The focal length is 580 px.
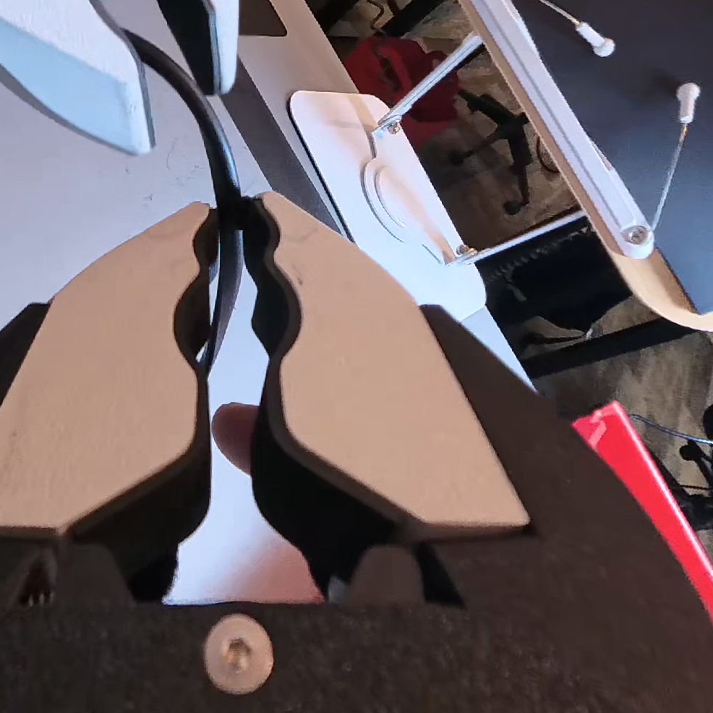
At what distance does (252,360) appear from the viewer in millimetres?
332

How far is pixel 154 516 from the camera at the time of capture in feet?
0.23

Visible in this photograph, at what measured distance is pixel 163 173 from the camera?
12.58 inches

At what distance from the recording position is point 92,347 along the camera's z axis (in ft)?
0.27

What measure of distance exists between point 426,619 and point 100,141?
9.6cm

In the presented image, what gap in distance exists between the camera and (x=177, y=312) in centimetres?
9.0

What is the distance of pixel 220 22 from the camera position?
0.338 feet

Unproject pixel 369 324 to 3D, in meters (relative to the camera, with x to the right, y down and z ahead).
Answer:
(0.001, -0.006, 0.094)

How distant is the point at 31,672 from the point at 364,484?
0.123 ft

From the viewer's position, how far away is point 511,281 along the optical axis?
2.32 meters

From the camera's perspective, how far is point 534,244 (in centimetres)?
136.2

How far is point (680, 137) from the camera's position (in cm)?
36.6

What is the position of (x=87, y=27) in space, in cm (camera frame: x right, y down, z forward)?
(-4.5, -5.5, 8.3)

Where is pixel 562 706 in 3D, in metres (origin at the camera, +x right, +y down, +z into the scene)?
(0.015, 0.026, 0.057)
